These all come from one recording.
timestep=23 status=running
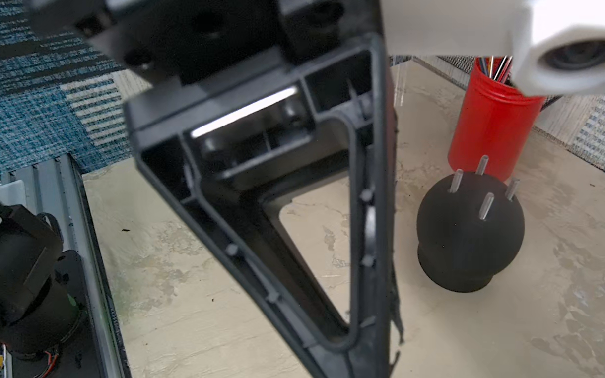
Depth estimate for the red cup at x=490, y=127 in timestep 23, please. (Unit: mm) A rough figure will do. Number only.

443

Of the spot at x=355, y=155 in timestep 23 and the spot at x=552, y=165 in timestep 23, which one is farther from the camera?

spot at x=552, y=165 in timestep 23

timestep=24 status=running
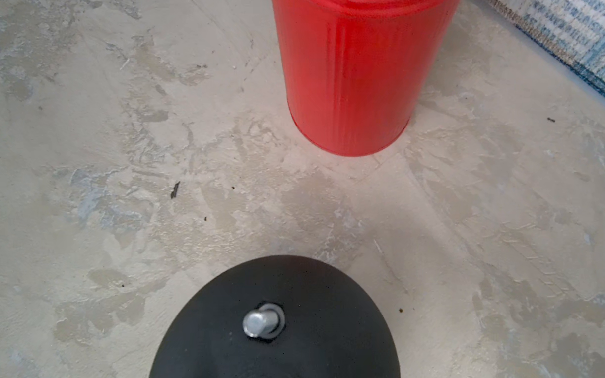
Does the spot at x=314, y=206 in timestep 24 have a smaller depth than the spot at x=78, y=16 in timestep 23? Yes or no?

No

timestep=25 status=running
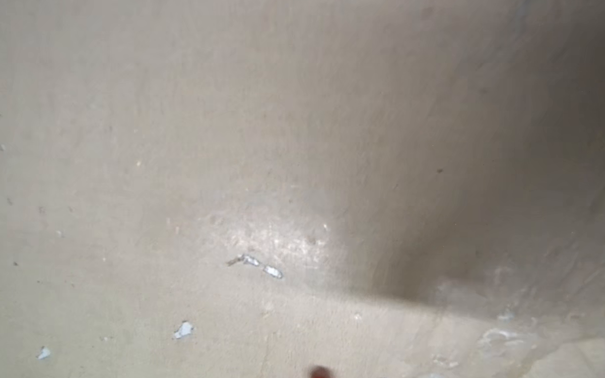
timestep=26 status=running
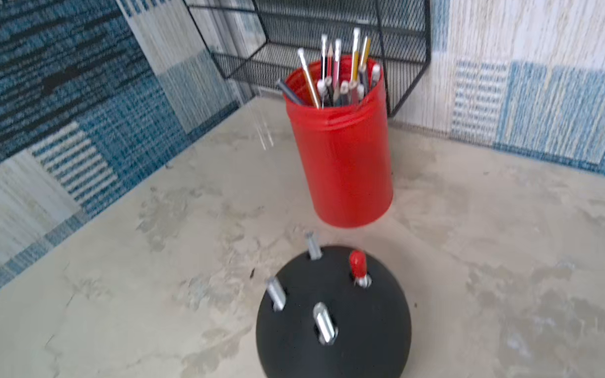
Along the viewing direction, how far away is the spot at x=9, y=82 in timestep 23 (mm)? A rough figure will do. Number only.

543

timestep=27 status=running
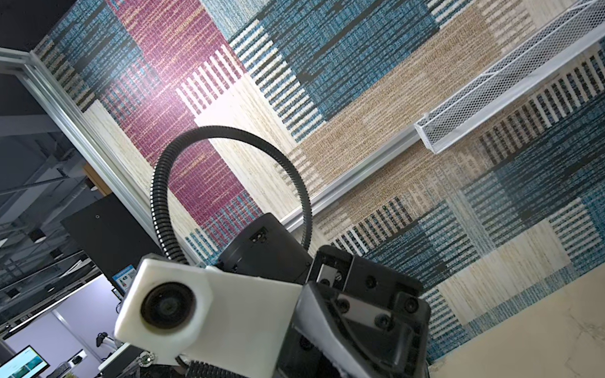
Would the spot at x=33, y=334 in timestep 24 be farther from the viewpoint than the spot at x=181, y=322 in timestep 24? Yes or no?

Yes

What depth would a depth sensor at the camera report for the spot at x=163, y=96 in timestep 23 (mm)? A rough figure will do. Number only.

94

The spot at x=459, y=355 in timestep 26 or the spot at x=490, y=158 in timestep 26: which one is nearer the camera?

spot at x=459, y=355 in timestep 26

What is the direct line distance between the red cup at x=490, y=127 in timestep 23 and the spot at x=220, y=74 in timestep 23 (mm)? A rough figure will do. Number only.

457

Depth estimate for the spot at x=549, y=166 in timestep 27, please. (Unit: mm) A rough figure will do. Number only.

581

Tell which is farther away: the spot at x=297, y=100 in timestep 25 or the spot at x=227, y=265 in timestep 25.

spot at x=227, y=265 in timestep 25

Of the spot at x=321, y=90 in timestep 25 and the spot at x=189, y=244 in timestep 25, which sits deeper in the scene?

spot at x=189, y=244 in timestep 25

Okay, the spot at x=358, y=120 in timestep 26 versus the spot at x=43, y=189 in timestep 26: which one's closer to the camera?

spot at x=358, y=120 in timestep 26

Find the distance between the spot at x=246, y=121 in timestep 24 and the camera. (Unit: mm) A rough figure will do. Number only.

284

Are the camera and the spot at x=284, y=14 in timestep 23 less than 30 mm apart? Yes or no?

No

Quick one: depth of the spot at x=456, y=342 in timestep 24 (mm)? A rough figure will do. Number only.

220

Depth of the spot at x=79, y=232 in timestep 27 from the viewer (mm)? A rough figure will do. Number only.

817

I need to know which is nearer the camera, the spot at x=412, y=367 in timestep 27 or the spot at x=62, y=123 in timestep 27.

spot at x=412, y=367 in timestep 27

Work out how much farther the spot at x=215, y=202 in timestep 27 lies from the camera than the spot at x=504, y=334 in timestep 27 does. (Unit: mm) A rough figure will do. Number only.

157

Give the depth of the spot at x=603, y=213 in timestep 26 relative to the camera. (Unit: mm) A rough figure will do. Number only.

331

